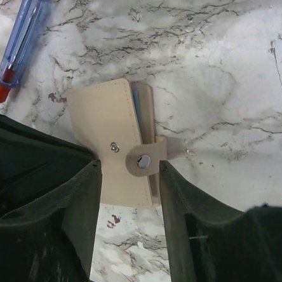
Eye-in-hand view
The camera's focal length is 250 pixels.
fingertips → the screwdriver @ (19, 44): 163 millimeters
